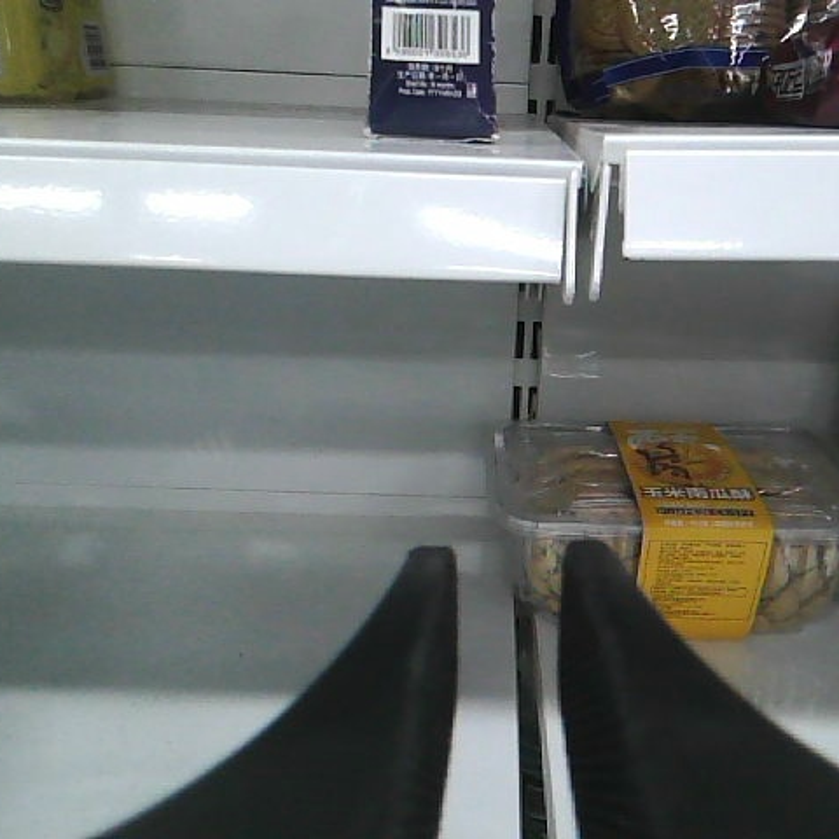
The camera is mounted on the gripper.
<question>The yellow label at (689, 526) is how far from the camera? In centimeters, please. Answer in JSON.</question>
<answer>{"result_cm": 48.1}</answer>
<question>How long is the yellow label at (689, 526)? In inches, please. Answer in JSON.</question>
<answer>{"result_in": 5.8}</answer>
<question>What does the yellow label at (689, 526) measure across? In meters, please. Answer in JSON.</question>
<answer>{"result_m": 0.075}</answer>
